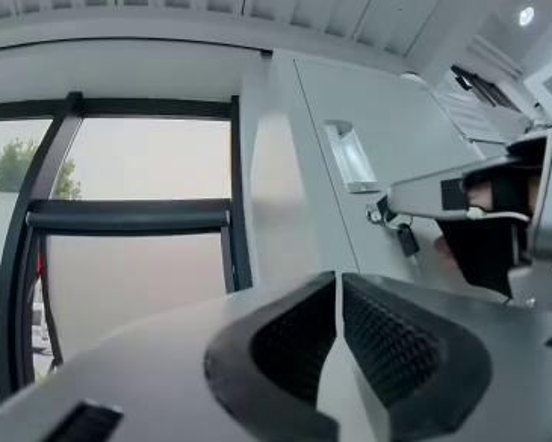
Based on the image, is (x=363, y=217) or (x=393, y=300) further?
(x=363, y=217)

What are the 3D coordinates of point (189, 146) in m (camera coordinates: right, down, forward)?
(-0.462, -0.367, 1.165)

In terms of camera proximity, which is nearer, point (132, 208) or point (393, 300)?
point (393, 300)

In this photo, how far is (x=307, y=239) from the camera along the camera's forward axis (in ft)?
0.712

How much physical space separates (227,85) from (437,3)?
1.517m

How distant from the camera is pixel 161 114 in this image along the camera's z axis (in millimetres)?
1167

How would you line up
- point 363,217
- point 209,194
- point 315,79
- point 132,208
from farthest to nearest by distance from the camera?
1. point 209,194
2. point 132,208
3. point 315,79
4. point 363,217

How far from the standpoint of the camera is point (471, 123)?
0.359 m

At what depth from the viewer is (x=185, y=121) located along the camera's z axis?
1.221 m

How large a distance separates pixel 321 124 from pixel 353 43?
1.418m

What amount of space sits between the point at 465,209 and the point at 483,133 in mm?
473

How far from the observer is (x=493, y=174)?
85 millimetres

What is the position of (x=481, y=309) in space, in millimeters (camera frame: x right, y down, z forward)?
(63, 34, 56)

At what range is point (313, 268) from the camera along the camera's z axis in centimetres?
20.8

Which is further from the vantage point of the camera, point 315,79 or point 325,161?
point 315,79

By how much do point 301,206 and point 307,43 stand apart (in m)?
1.256

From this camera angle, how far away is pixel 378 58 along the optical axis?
1.141 m

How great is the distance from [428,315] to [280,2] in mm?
1507

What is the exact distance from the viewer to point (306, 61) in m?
0.319

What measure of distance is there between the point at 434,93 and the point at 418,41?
4.408ft

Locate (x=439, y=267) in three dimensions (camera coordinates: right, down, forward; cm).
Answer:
(16.5, 5.8, 20.5)

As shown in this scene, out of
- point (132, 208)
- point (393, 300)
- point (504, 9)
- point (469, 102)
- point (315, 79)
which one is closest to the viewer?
point (393, 300)

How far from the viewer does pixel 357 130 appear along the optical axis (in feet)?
0.878
